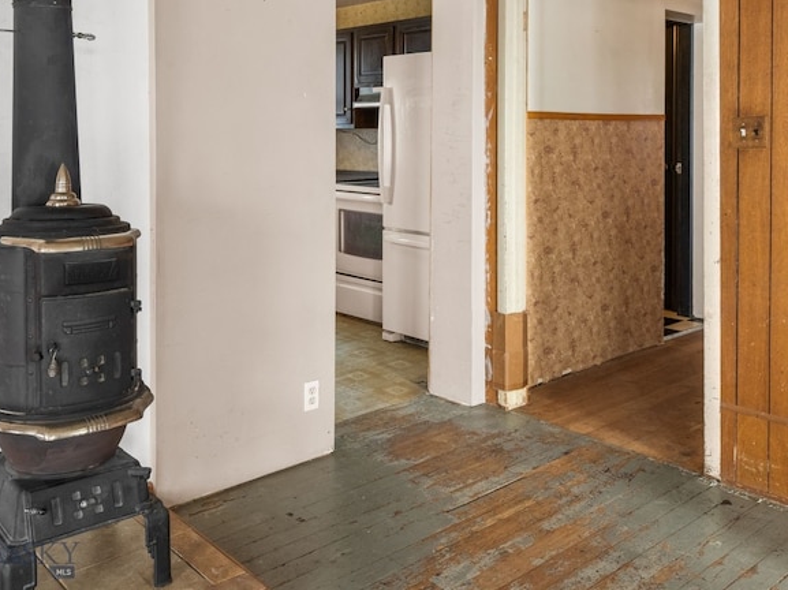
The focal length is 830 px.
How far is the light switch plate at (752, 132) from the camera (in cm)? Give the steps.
Edges: (732, 132), (767, 132)
Physical size ≈ 12.4 cm
Size in pixels = 767 - 732 = 35 px
Distance from the camera = focal length * physical size / size in pixels = 830 * 12.4 / 35 = 294.1 cm
